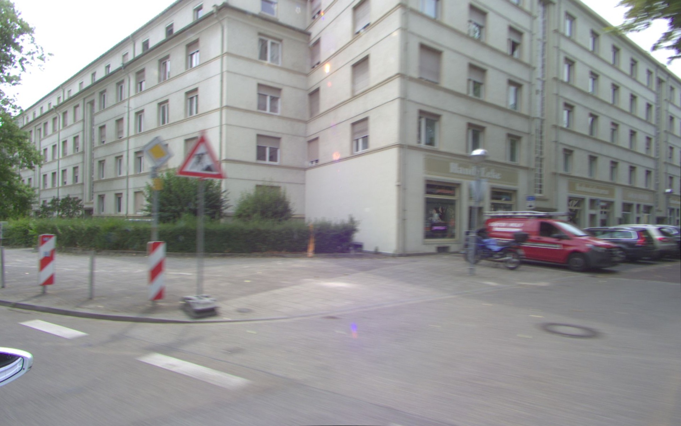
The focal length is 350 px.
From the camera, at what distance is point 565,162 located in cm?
2476

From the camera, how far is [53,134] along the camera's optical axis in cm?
4105

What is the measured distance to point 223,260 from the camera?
12.5 meters

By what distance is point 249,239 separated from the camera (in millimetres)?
13846

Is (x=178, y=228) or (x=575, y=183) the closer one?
(x=178, y=228)

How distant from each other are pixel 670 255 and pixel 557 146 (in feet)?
30.4

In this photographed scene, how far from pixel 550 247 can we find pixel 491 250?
8.47ft

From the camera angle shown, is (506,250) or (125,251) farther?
(125,251)

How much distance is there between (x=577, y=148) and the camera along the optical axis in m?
24.6

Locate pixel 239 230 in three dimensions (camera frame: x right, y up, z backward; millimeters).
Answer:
(-4002, -439, -13815)

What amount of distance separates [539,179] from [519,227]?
1021 centimetres

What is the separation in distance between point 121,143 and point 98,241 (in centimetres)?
1733

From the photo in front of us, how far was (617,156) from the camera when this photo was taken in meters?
28.3

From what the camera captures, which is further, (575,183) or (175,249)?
(575,183)

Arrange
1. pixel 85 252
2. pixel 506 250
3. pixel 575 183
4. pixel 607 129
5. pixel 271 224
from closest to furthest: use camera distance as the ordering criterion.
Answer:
pixel 506 250, pixel 271 224, pixel 85 252, pixel 575 183, pixel 607 129

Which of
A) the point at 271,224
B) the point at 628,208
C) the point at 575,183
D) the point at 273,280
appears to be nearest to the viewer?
the point at 273,280

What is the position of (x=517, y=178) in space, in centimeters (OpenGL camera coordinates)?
(1038, 229, -2048)

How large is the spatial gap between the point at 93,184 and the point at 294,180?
2425 cm

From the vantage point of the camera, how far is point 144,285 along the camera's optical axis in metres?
7.93

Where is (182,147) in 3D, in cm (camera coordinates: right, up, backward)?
(-1062, 462, -2329)

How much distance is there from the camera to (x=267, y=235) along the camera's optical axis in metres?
13.9

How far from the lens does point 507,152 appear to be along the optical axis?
65.3ft

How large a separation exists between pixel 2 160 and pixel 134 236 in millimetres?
17502
